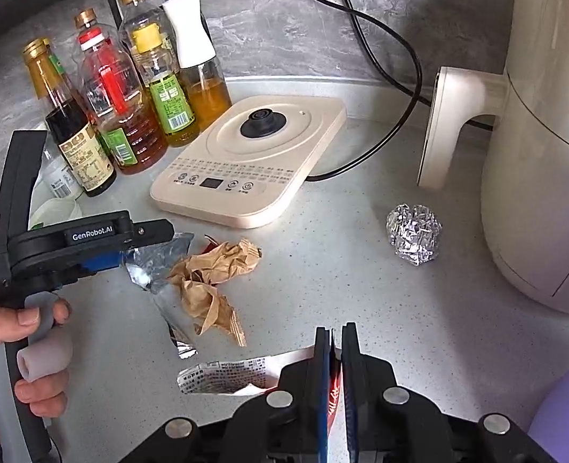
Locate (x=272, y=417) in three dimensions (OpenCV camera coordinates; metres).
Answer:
(-0.004, 0.042, 0.067)

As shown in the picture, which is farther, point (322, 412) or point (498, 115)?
point (498, 115)

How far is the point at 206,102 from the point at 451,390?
0.438m

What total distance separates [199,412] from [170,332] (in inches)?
2.87

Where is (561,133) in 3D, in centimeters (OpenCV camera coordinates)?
(13.5, -5.3, 11.5)

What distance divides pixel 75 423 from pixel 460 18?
53.7 cm

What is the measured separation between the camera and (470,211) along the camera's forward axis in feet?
0.870

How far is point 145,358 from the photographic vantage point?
0.239 meters

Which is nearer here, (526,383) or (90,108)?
(526,383)

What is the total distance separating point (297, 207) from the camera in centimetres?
31.4

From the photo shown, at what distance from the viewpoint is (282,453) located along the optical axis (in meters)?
0.060

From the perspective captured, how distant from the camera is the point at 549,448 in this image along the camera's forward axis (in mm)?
93

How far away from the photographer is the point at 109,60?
0.333 meters

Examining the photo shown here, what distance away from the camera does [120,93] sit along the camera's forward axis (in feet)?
1.168

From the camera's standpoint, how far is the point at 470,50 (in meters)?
0.277

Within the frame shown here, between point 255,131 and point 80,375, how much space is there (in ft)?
1.046

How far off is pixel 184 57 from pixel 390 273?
14.56 inches

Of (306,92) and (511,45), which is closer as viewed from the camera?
(511,45)

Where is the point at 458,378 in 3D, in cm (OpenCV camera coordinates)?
(11.1, 9.6, 17.6)

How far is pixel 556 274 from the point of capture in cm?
15.6

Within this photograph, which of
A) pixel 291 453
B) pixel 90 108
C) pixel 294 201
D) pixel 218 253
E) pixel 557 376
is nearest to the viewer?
pixel 291 453

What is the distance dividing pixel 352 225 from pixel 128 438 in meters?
0.260

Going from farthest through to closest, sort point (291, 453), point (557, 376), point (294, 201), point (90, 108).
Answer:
point (90, 108)
point (294, 201)
point (557, 376)
point (291, 453)
